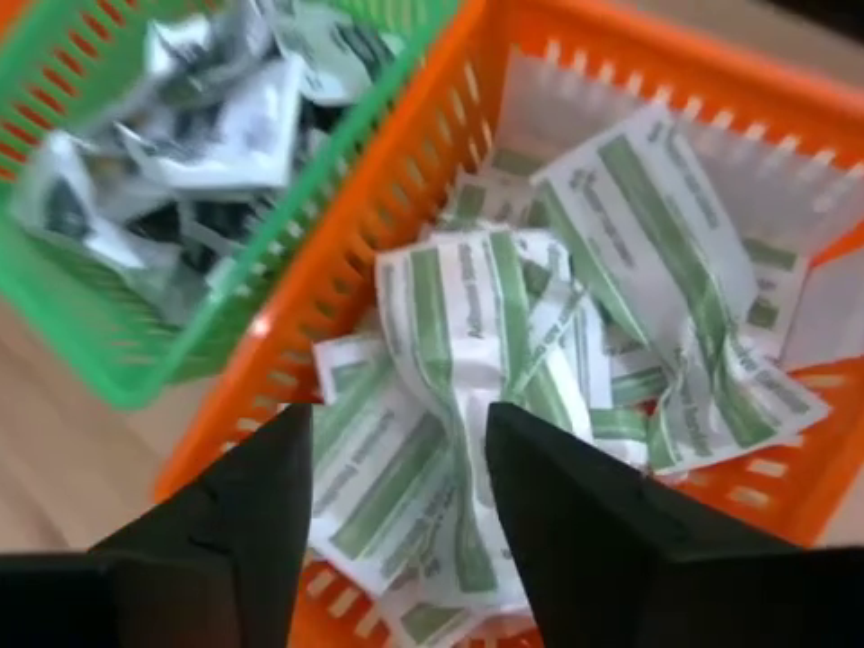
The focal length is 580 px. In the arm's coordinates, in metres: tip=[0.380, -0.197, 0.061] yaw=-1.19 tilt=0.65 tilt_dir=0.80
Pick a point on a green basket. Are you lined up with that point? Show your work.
Green basket: pixel (128, 342)
Going straight down, the gripper lands at: (425, 428)
Error right in the picture ≈ -0.084 m
Error up in the picture ≈ 0.024 m
Picture right, in the arm's axes = (cos(yaw), sin(yaw)) = (cos(-1.19), sin(-1.19)) = (0.372, -0.928)
Picture up, in the arm's axes = (-sin(yaw), cos(yaw)) = (0.928, 0.372)
Move = error right × picture right + error up × picture up = -0.084 × (0.372, -0.928) + 0.024 × (0.928, 0.372) = (-0.009, 0.087) m
Goal = tip + move = (0.380, -0.197) + (-0.009, 0.087) = (0.371, -0.110) m
Length of the move = √((-0.009)² + 0.087²) = 0.087 m
Lined up (within 0.02 m)? 0.087 ≥ 0.02, so no
